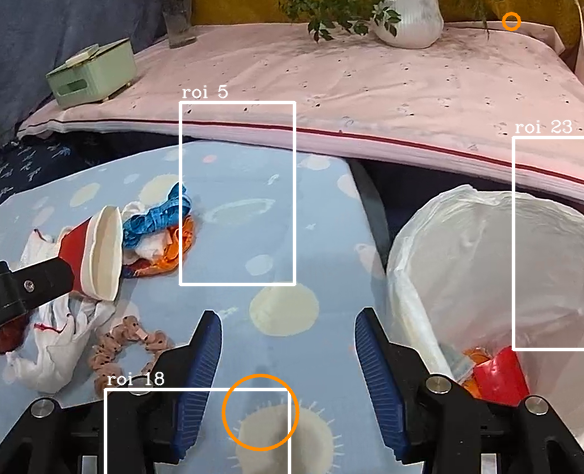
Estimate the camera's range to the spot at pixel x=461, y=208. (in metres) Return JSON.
{"estimate_m": 0.295}

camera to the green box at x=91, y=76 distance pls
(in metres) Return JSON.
{"estimate_m": 0.579}

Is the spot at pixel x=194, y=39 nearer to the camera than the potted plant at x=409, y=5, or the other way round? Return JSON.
{"estimate": "potted plant at x=409, y=5"}

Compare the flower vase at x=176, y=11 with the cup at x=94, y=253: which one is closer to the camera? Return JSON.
{"estimate": "cup"}

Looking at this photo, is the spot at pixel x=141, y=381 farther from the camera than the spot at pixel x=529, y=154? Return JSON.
{"estimate": false}

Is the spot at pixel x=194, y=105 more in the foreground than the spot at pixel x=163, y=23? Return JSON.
{"estimate": true}

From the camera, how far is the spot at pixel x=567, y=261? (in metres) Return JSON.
{"estimate_m": 0.277}

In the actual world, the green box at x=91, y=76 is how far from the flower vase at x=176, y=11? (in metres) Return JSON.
{"estimate_m": 0.539}

